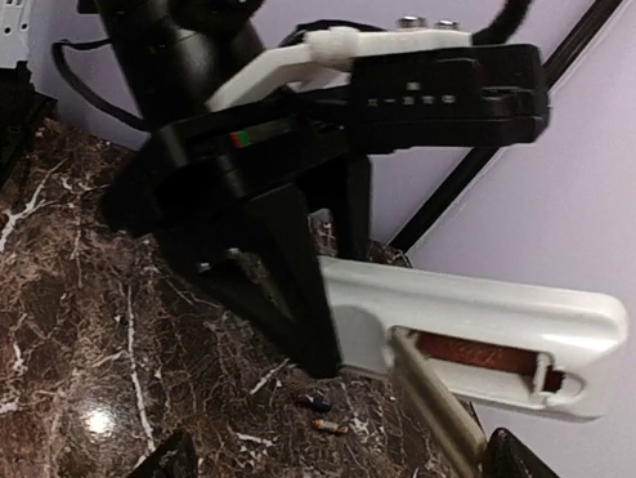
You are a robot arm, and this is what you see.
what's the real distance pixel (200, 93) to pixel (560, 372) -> 15.1 centimeters
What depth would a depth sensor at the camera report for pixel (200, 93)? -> 14.4 centimeters
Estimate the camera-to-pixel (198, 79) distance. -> 14.3 centimeters
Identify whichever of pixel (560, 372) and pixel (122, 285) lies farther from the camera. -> pixel (122, 285)
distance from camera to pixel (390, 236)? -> 95.0 centimeters
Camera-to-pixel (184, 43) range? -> 14.1 centimeters
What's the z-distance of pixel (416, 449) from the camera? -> 51.0 centimeters
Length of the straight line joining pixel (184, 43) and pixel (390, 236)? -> 83.7 centimeters
